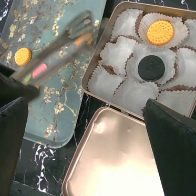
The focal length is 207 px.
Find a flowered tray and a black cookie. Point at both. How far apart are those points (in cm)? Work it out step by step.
Flowered tray: at (52, 1), depth ≈ 54.1 cm
Black cookie: at (151, 67), depth ≈ 35.7 cm
Gap in the image plane ≈ 27.2 cm
Depth gap = 54.1 - 35.7 = 18.4 cm
Distance = √(gap in the image plane² + depth gap²) = √(27.2² + 18.4²) = 32.8 cm
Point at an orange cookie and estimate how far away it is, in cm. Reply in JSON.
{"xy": [161, 32], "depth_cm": 37.1}
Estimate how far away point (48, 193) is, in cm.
39.7
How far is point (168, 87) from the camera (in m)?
0.328
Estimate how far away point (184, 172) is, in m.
0.087
